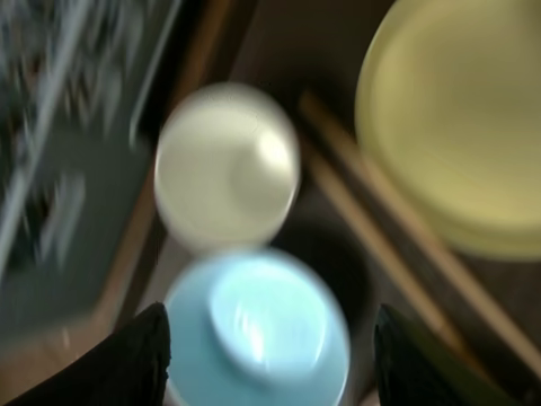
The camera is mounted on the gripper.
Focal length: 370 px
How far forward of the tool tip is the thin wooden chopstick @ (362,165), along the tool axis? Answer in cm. around 16.8 centimeters
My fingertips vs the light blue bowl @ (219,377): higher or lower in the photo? higher
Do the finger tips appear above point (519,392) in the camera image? yes
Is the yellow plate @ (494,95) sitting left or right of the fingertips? right
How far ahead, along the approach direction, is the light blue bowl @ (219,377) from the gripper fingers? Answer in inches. around 4.5 inches
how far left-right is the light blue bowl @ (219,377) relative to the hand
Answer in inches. left: 1.4 inches
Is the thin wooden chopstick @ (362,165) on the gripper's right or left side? right
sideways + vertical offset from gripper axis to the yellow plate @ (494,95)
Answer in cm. right: 14.5 centimeters; up: 3.6 centimeters
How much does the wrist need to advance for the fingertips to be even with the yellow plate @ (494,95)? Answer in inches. around 6.7 inches
